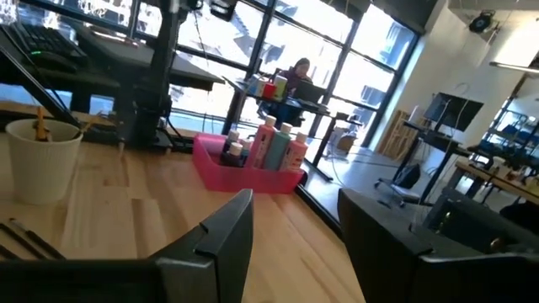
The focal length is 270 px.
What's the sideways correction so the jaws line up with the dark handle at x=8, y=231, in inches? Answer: Roughly 13.7 in to the left for the dark handle at x=8, y=231.
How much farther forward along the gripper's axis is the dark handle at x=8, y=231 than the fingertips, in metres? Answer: Estimated 0.191 m.
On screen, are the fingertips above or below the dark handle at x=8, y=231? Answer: In the frame, the fingertips are above the dark handle at x=8, y=231.
